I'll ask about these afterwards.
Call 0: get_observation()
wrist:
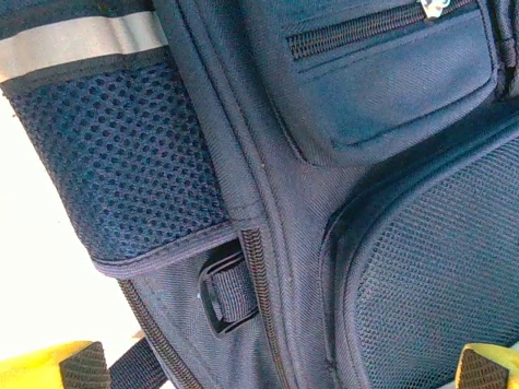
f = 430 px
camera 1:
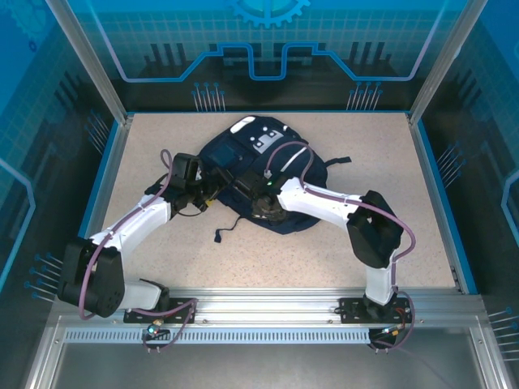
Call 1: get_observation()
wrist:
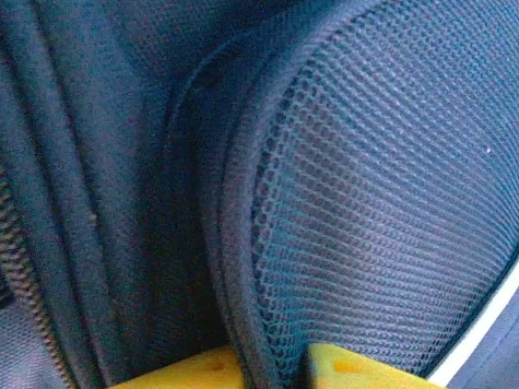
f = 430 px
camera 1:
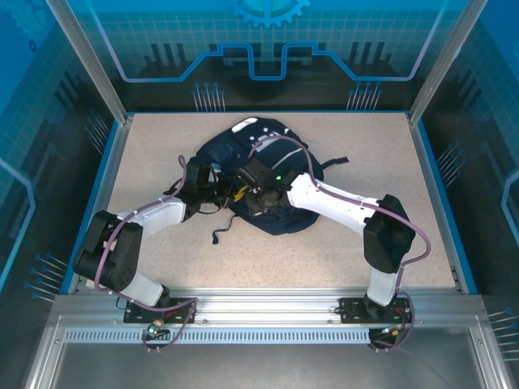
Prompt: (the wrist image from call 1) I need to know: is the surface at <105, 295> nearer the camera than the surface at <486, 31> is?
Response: Yes

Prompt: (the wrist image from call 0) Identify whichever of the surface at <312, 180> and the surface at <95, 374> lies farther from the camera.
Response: Looking at the surface at <312, 180> and the surface at <95, 374>, the one further back is the surface at <312, 180>.

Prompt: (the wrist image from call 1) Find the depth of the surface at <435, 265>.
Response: The depth at the surface at <435, 265> is 4.4 inches.

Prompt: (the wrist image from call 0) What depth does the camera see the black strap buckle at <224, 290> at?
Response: From where the picture was taken, the black strap buckle at <224, 290> is about 6.0 inches away.

